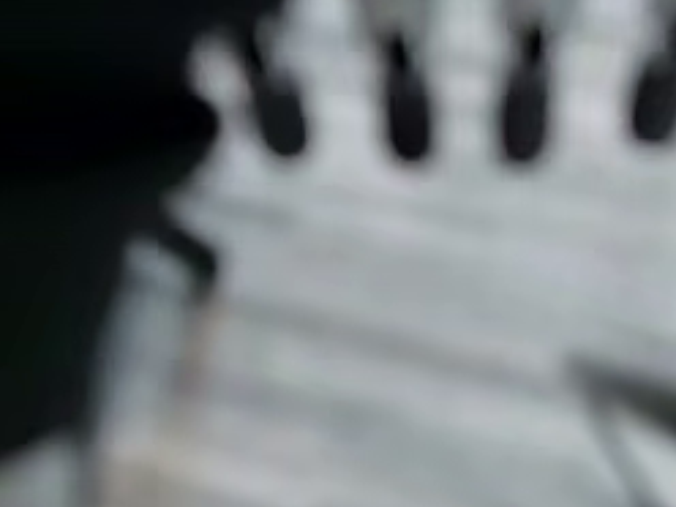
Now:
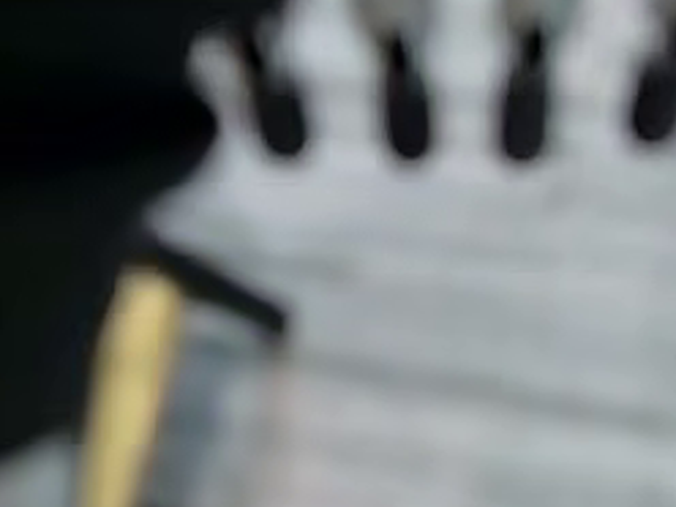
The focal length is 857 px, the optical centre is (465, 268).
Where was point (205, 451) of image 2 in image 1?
[121, 391]
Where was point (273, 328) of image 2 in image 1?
[202, 273]
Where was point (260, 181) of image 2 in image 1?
hidden
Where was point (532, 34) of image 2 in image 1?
on the gripper
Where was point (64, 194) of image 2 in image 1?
on the gripper
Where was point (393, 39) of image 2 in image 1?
on the gripper
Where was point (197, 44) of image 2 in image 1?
on the gripper
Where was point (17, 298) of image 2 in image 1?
on the gripper
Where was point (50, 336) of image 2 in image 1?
on the gripper
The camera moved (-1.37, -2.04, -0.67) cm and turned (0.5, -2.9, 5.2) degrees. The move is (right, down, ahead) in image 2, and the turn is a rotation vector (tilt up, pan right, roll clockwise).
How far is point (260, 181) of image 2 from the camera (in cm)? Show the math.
Same point in image 1: hidden, so can't triangulate
Depth ≈ 66.9 cm
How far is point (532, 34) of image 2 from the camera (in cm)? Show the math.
Same point in image 1: it moves with the camera, so can't triangulate
Depth ≈ 13.7 cm
